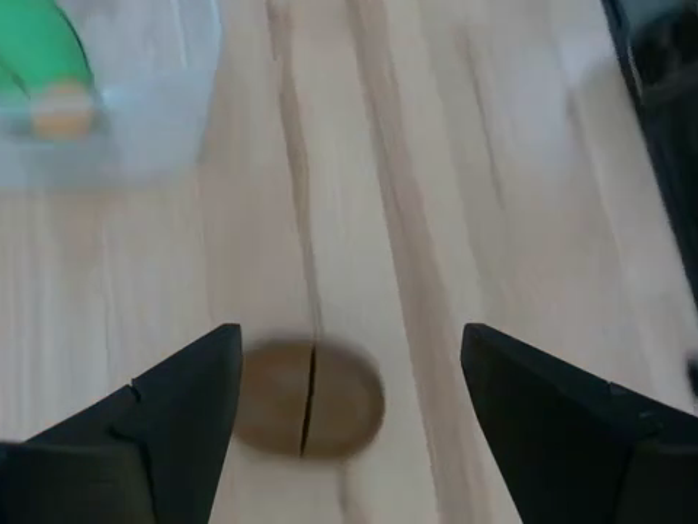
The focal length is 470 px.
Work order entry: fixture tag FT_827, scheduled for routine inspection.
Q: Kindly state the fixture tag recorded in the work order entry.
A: FT_827
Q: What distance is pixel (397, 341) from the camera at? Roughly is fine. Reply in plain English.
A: Roughly 9 inches.
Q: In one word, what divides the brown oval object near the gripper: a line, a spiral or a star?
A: Line
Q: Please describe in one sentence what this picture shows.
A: Two black gripper fingers are positioned above a pale wooden surface on which there is a brown oval object with a dark line across it, with a translucent container holding something green at the upper left and a dark object at the right edge.
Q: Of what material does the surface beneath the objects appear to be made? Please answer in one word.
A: Wood
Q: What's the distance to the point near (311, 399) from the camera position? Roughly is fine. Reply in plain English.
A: Estimated at 7 inches.
